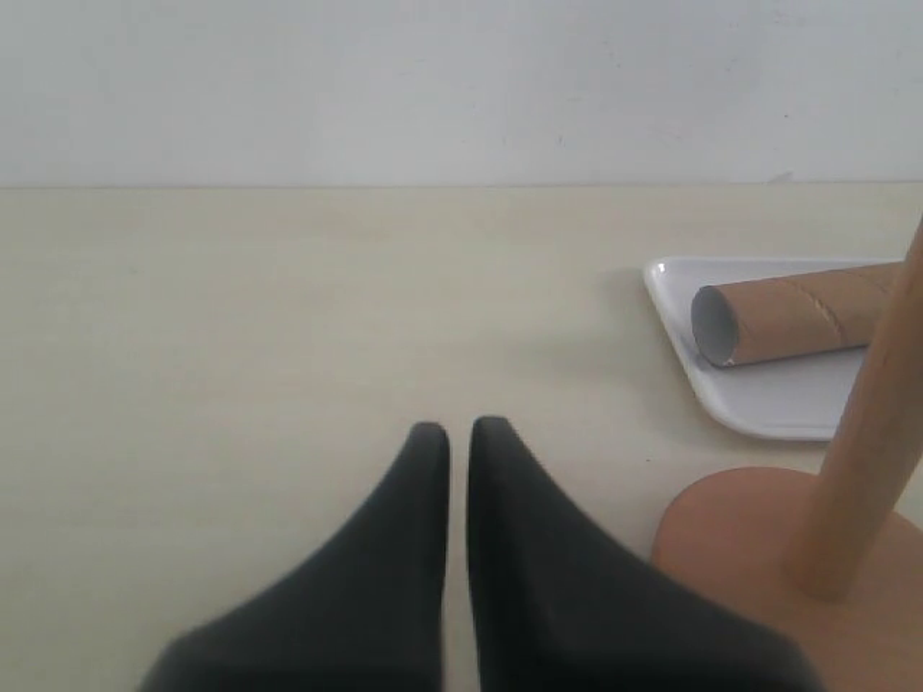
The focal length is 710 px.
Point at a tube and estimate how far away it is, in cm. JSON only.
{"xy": [808, 309], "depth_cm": 42.6}
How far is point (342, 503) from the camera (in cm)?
35.5
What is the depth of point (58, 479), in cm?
36.8
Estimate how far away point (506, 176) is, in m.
0.70
